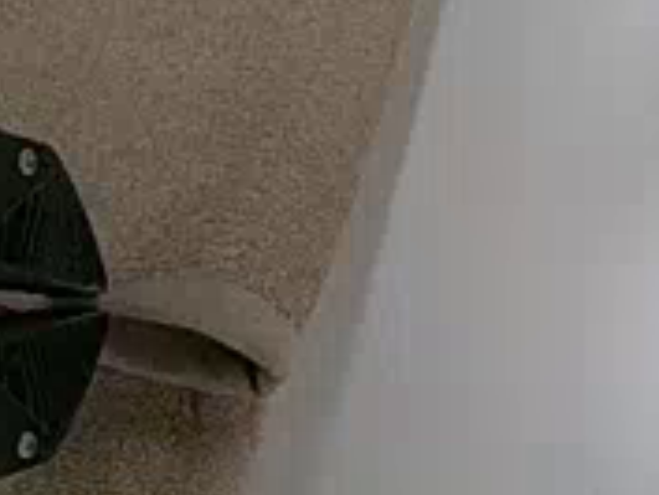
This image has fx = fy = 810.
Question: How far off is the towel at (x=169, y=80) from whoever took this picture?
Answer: 312 millimeters or so.

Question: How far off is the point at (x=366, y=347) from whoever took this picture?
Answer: 272 millimeters or so.

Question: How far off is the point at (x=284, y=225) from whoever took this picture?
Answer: 282 millimeters or so.

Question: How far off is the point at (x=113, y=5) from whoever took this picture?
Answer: 326 millimeters or so.

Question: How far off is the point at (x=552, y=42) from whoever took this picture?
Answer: 393 millimeters or so.

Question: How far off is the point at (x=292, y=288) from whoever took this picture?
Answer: 268 millimeters or so.

